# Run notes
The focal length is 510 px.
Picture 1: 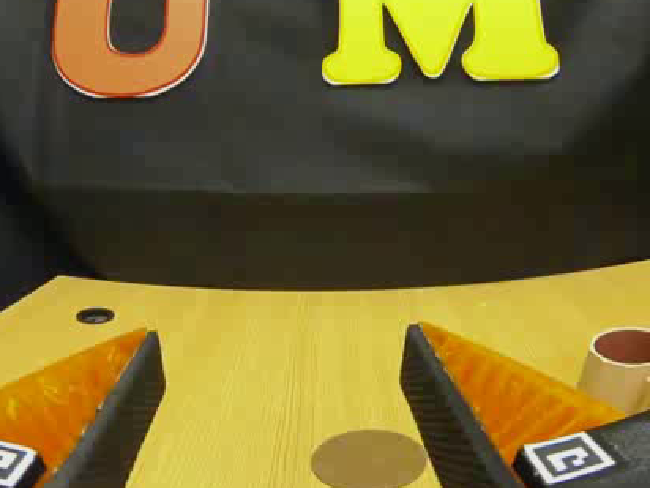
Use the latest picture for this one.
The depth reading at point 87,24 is 23.5 inches.
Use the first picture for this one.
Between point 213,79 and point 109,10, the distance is 7.8 inches.
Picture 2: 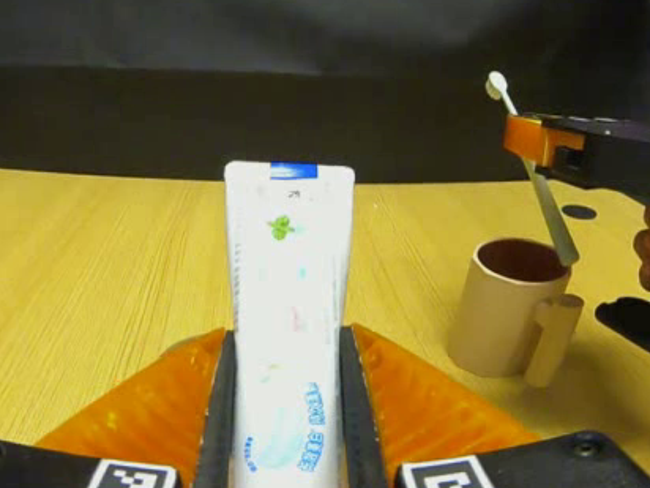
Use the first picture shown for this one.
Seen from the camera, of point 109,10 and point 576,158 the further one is point 576,158.
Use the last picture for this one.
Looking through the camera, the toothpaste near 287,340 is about 5.2 inches away.
